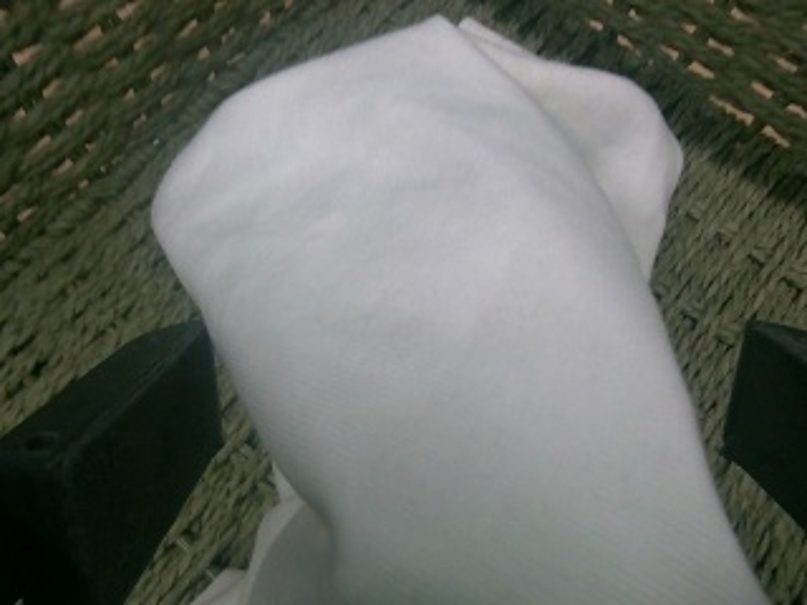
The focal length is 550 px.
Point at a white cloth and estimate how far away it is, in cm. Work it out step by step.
Location: (414, 195)
Edges: (233, 376), (652, 300)
Span in the image = sqrt((652 - 233)^2 + (376 - 300)^2) = 426 px
Physical span: about 5.7 cm
Depth = focal length * physical span / span in the image = 550 * 5.7 / 426 = 7.4 cm
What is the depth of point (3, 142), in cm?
12.6
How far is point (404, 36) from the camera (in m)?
0.11
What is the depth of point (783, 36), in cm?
13.7
